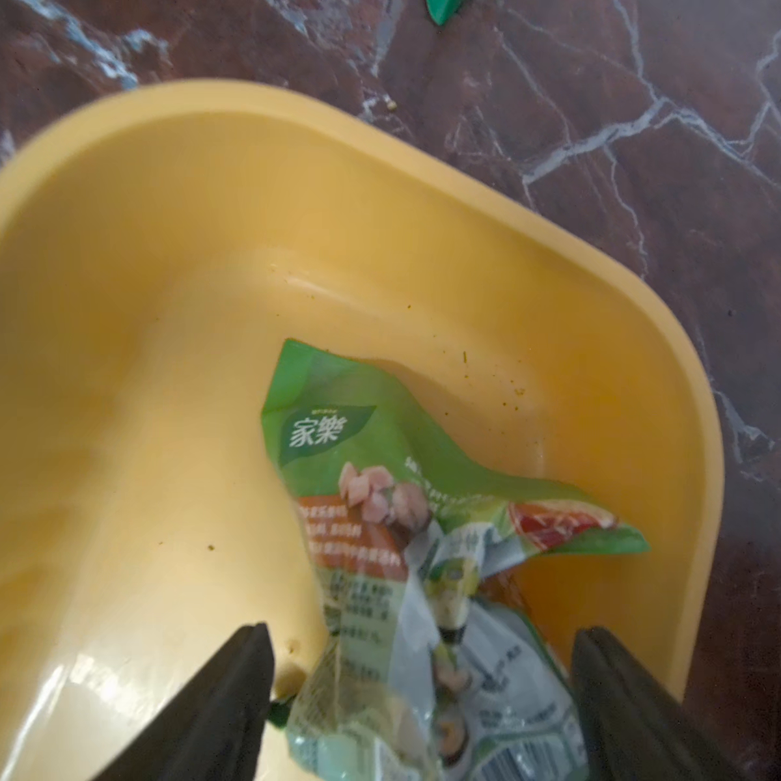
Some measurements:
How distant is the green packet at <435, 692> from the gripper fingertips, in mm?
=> 9
